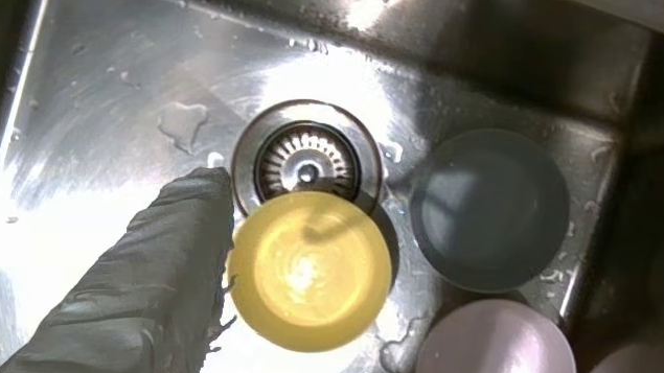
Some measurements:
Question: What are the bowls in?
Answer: A metal sink

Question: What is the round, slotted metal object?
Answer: It is a drain strainer.

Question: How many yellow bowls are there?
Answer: Just one

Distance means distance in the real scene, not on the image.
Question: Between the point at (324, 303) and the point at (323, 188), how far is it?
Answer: 9.9 cm

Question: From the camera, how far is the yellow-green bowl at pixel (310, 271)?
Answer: 49.6 cm

